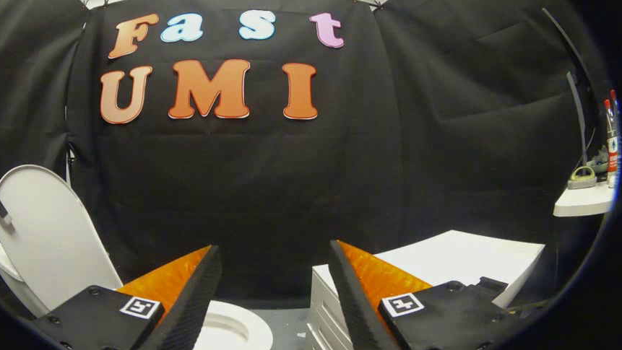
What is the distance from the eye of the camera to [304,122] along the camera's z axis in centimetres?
112.6

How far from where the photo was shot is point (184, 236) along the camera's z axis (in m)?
1.069

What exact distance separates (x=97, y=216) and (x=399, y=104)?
1.919 metres

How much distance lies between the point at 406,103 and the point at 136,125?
4.680 ft

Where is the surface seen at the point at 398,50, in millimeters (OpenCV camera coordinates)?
(553, -823, 1156)

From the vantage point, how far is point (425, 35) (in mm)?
985

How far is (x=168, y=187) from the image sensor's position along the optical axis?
1.009 metres

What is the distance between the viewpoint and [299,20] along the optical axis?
1086 millimetres

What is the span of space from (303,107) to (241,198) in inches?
23.28

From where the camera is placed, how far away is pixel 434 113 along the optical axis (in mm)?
1038

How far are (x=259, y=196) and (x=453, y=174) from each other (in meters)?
0.940

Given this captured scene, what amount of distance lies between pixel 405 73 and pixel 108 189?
182.5 centimetres

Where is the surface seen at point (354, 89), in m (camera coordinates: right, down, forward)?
(0.244, -0.512, 1.176)

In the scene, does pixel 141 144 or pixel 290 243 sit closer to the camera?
pixel 141 144

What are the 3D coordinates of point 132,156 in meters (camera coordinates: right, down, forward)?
(-0.885, -0.083, 0.938)

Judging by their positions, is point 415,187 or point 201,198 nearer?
point 201,198

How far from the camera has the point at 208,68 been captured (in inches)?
38.31

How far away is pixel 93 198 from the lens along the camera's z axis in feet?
3.109

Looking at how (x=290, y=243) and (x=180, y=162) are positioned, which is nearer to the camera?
(x=180, y=162)

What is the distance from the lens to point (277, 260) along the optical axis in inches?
47.33

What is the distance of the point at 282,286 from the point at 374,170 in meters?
0.914
